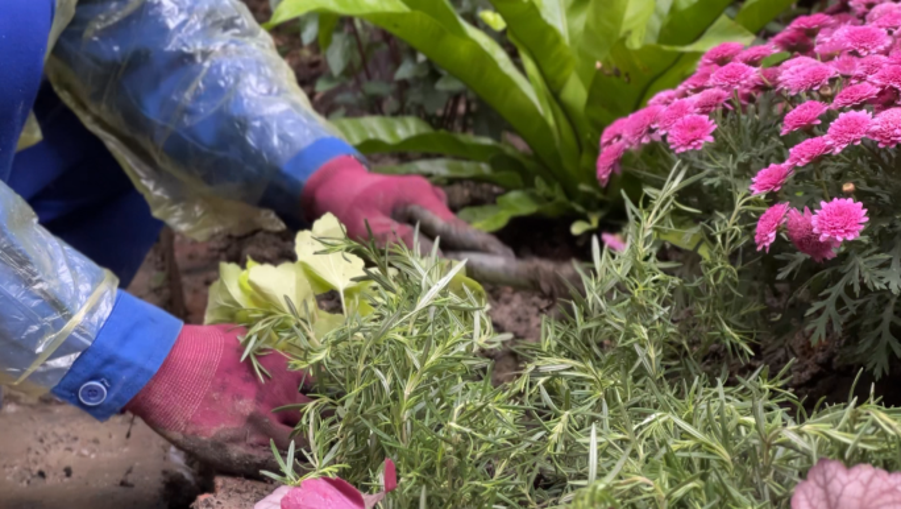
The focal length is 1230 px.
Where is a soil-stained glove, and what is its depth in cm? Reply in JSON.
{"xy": [389, 209], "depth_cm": 116.6}
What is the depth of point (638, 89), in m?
1.333
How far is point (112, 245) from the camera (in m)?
1.391
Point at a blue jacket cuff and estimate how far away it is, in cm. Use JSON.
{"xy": [120, 358], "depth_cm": 94.0}
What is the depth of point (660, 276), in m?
0.840
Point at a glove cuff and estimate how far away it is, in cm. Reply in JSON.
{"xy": [181, 380], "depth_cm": 94.8}
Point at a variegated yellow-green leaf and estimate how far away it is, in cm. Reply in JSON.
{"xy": [326, 263], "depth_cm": 94.6}
